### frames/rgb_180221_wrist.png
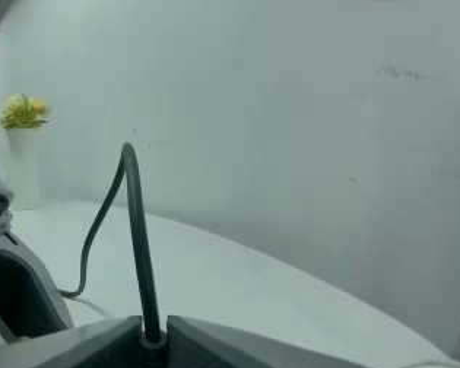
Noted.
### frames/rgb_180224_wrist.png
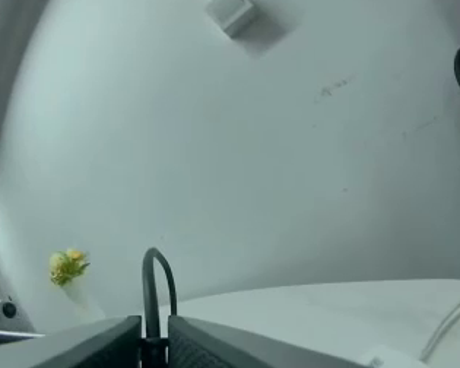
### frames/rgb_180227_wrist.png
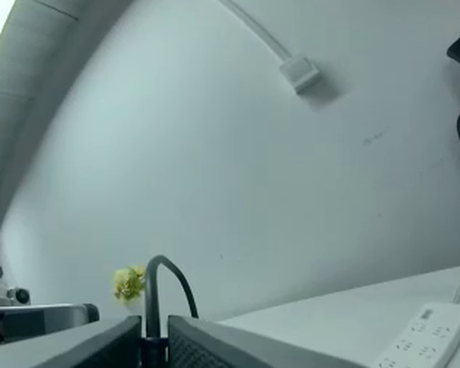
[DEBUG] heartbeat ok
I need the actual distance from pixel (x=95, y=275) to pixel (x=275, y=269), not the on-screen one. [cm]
About 99.5 cm.

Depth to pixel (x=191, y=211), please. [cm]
Depth: 83.9 cm.

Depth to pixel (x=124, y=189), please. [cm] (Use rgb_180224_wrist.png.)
69.8 cm, roughly.

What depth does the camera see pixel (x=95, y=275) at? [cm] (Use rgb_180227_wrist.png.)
Roughly 103.8 cm from the viewpoint.

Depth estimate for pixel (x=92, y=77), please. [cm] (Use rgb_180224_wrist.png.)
That's 67.1 cm.

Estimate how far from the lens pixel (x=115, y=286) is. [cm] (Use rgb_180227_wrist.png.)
Its depth is about 62.0 cm.

